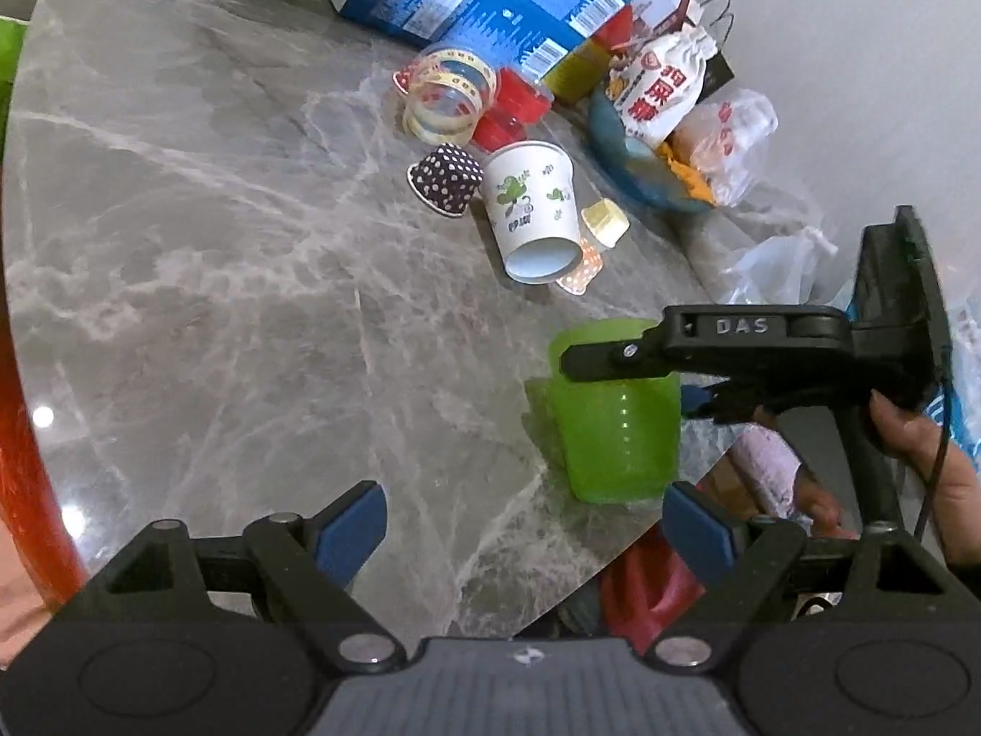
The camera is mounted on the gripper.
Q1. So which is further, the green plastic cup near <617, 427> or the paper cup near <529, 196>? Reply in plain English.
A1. That's the paper cup.

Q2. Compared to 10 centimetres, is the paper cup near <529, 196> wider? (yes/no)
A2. No.

